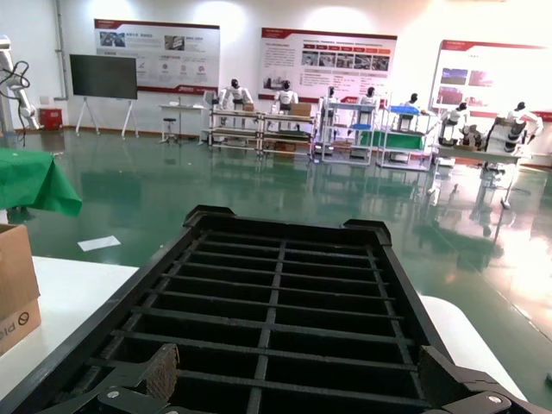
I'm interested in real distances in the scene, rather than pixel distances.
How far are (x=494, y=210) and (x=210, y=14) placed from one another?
5.37 meters

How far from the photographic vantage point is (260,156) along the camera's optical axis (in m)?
5.83

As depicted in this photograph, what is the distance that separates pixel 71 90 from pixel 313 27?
15.218ft

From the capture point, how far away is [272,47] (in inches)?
230.81

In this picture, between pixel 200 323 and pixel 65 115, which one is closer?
pixel 200 323

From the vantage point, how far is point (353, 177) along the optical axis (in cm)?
492.8

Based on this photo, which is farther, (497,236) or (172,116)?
(172,116)

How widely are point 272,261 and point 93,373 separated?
271 millimetres

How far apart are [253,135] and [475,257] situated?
157.28 inches

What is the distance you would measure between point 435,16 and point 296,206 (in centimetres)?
437.2

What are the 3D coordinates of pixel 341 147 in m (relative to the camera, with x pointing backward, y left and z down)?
(-5.681, -1.078, -1.030)

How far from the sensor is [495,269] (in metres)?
2.56

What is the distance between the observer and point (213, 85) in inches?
238.89

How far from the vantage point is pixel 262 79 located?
236.87 inches

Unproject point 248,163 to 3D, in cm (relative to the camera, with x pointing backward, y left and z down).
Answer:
(-532.8, 45.5, -72.0)

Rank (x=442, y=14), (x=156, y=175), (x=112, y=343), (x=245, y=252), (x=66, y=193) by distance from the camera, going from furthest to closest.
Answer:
(x=442, y=14), (x=156, y=175), (x=66, y=193), (x=245, y=252), (x=112, y=343)

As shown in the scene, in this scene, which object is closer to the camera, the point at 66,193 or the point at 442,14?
the point at 66,193

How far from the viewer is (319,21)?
18.639ft

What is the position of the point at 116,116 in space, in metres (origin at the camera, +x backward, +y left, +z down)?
(-6.393, 3.081, -1.776)

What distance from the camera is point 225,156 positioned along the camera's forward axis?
223.11 inches

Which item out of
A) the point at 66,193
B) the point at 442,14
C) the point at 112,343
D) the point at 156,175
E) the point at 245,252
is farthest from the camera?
the point at 442,14

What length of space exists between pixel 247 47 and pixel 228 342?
6.31 metres

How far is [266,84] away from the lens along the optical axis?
602.1 centimetres
